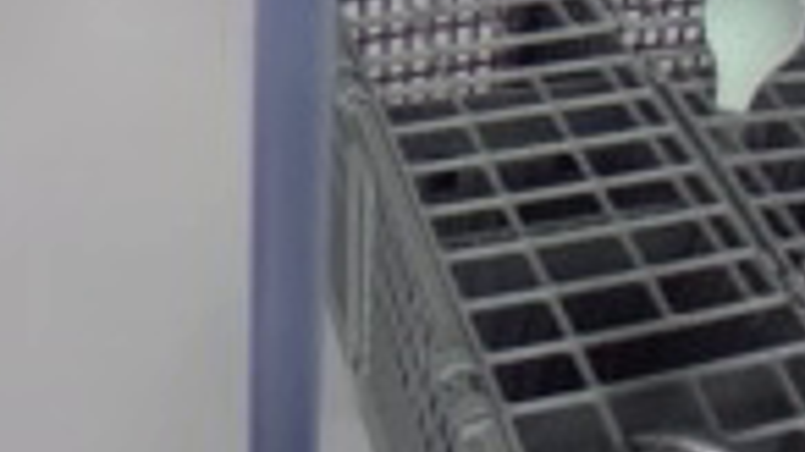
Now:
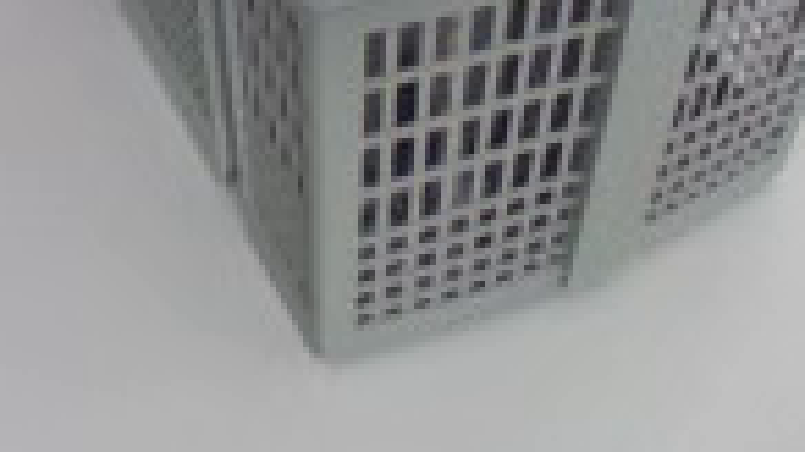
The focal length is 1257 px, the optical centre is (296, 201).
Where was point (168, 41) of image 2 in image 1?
out of view
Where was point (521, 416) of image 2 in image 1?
out of view
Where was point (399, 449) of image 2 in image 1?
out of view
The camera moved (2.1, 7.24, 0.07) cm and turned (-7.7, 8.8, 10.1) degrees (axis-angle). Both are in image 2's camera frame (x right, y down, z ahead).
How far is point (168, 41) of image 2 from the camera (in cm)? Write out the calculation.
Same point in image 1: out of view, so can't triangulate
Estimated depth ~ 33.5 cm
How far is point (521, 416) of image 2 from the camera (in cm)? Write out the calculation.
Same point in image 1: out of view, so can't triangulate
Estimated depth ~ 28.7 cm
